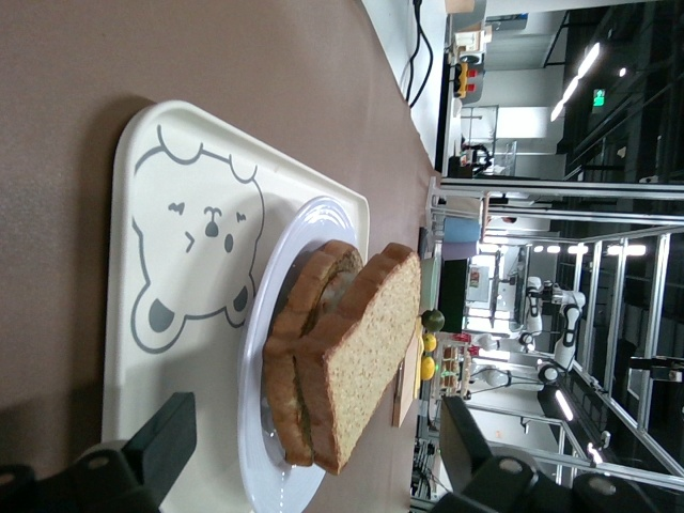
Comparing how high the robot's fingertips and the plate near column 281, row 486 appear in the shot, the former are higher.
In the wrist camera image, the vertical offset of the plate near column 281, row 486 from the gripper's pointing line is 87 mm down.
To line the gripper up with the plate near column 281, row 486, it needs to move 30 mm to the left.
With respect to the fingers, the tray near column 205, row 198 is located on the left.
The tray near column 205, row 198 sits 213 mm from the camera.
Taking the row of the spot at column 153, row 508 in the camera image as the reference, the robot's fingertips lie above it.
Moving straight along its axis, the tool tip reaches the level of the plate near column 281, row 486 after 87 mm.
